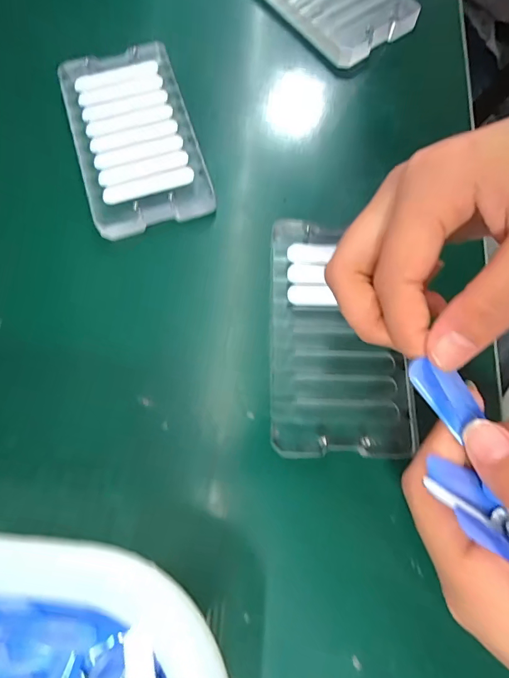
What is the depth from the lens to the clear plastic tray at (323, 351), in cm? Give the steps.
Edge pixels: (314, 223), (312, 458)
Physical size across the view ~ 12.1 cm
Apparent size = sqrt((314 - 312)**2 + (458 - 223)**2) = 235 px
Focal length ~ 410 px
Depth = focal length * physical size / apparent size = 410 * 12.1 / 235 = 21.1 cm
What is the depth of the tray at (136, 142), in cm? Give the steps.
Edge pixels: (95, 57), (139, 235)
Physical size across the view ~ 11.1 cm
Apparent size = sqrt((139 - 95)**2 + (235 - 57)**2) = 183 px
Depth = focal length * physical size / apparent size = 410 * 11.1 / 183 = 24.9 cm
